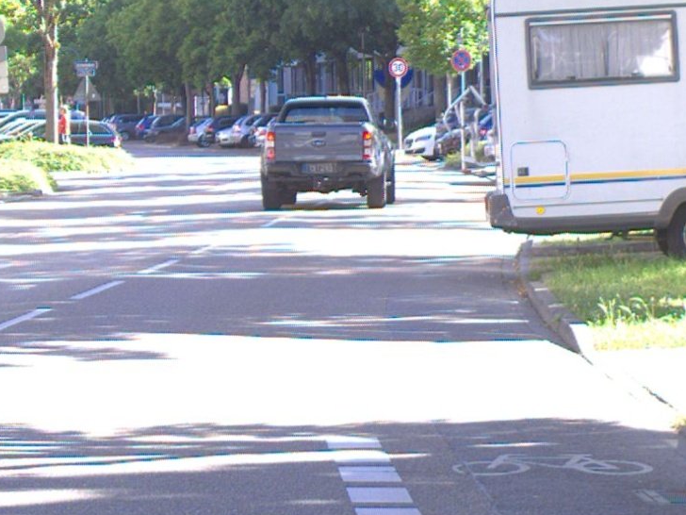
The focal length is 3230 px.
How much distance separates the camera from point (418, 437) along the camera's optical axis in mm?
15755

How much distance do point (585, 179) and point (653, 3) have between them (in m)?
1.66

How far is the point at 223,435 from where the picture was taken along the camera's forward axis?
52.2 ft

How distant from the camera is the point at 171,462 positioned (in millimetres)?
14589

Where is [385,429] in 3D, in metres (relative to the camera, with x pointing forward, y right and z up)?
(16.14, 0.21, -0.85)

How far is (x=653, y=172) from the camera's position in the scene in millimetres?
28706

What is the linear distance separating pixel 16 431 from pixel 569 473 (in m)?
3.22

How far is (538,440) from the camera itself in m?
15.5

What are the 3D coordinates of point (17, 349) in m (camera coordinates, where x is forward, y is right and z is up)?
(21.17, -2.14, -0.60)

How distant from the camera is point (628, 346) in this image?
20996 millimetres

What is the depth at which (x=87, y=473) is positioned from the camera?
46.1 ft

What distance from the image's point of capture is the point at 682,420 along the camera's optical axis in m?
16.6

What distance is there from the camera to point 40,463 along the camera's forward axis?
47.3 feet

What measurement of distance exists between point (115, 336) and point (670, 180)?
25.8 ft

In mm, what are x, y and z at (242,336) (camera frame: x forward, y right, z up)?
(22423, -695, -540)
